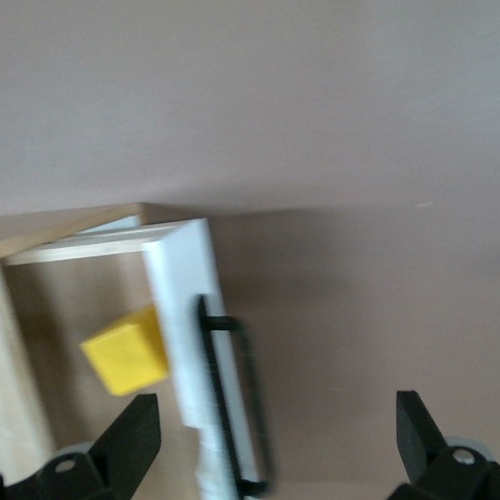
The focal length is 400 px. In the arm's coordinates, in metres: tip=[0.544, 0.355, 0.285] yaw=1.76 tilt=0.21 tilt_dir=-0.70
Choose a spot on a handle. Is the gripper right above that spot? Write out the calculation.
Handle: at (210, 323)
Where the gripper would land: (335, 241)
Offset right in the image ≈ -0.082 m
Offset up in the image ≈ -0.030 m
Image right, in the arm's axes = (cos(yaw), sin(yaw)) = (cos(1.76), sin(1.76)) = (-0.188, 0.982)
Image up, in the arm's axes = (-sin(yaw), cos(yaw)) = (-0.982, -0.188)
Move = offset right × image right + offset up × image up = -0.082 × (-0.188, 0.982) + (-0.030) × (-0.982, -0.188) = (0.045, -0.075) m
New position = tip + move = (0.544, 0.355) + (0.045, -0.075) = (0.589, 0.280) m
Length of the move = √(0.045² + (-0.075)²) = 0.087 m
Lined up (within 0.02 m)? 0.087 ≥ 0.02, so no
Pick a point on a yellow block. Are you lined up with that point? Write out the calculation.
Yellow block: at (125, 353)
Where the gripper would land: (335, 241)
Offset right in the image ≈ -0.149 m
Offset up in the image ≈ -0.055 m
Image right, in the arm's axes = (cos(yaw), sin(yaw)) = (cos(1.76), sin(1.76)) = (-0.188, 0.982)
Image up, in the arm's axes = (-sin(yaw), cos(yaw)) = (-0.982, -0.188)
Move = offset right × image right + offset up × image up = -0.149 × (-0.188, 0.982) + (-0.055) × (-0.982, -0.188) = (0.082, -0.136) m
New position = tip + move = (0.544, 0.355) + (0.082, -0.136) = (0.626, 0.219) m
Length of the move = √(0.082² + (-0.136)²) = 0.159 m
Lined up (within 0.02 m)? 0.159 ≥ 0.02, so no
